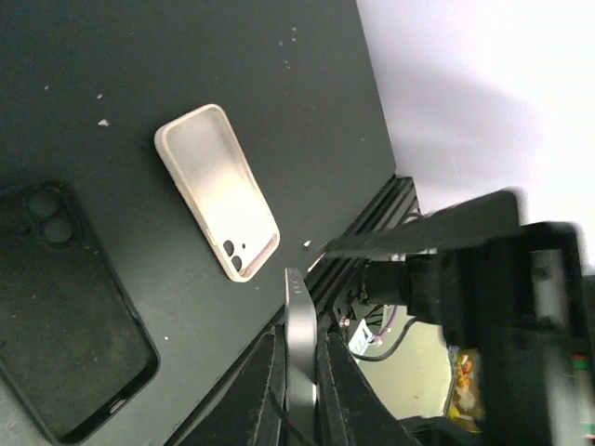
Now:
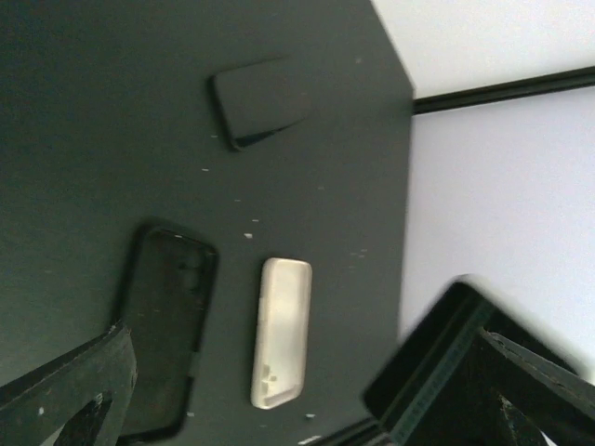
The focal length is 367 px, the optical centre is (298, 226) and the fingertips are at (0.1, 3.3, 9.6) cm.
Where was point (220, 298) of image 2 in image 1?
[118, 220]
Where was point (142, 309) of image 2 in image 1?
[11, 310]
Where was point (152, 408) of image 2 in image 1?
[109, 370]
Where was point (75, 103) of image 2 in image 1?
out of view
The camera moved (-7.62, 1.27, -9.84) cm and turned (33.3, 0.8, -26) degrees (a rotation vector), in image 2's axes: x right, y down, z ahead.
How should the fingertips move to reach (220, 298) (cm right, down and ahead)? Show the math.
Same point in image 1: (118, 220)
Lens distortion: small
With the camera's turn undone = (118, 220) rotated by (-33.3, -0.8, 26) degrees = (65, 352)
Shift in x = 65 − 220 = -155 px
Pixels from centre = 65 − 298 = -233 px
Depth = (focal length × move right − pixels from centre × move ahead) / shift = (367 × (-7.62) − (-233) × (-9.84)) / (-155) = (-2796.54 − 2292.72) / (-155) = -5089.26 / (-155) = 32.8 cm
Right of the camera = (x − centre x) × depth / focal length = (220 − 298) × 32.8 / 367 = -7.0 cm
Down from the camera = (y − centre y) × depth / focal length = (298 − 226) × 32.8 / 367 = 6.4 cm
From the fingertips = (right, down, depth) − fingertips = (-7.0, 6.4, 32.8) − (0.1, 3.3, 9.6) = (-7.1, 3.1, 23.2) cm
Would closing now pinch that exact spot? no
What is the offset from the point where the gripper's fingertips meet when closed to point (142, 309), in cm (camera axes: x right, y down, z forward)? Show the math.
Same point in image 1: (11, 310)
Lens distortion: small
With the camera's turn undone = (11, 310) rotated by (-33.3, -0.8, 26) degrees = (-129, 395)
Shift in x = -129 − 142 = -271 px
Pixels from centre = -129 − 298 = -427 px
Depth = (focal length × move right − pixels from centre × move ahead) / shift = (367 × (-7.62) − (-427) × (-9.84)) / (-271) = (-2796.54 − 4201.68) / (-271) = -6998.22 / (-271) = 25.8 cm
Right of the camera = (x − centre x) × depth / focal length = (142 − 298) × 25.8 / 367 = -11.0 cm
Down from the camera = (y − centre y) × depth / focal length = (309 − 226) × 25.8 / 367 = 5.8 cm
From the fingertips = (right, down, depth) − fingertips = (-11.0, 5.8, 25.8) − (0.1, 3.3, 9.6) = (-11.1, 2.5, 16.2) cm
Would closing now pinch that exact spot? no
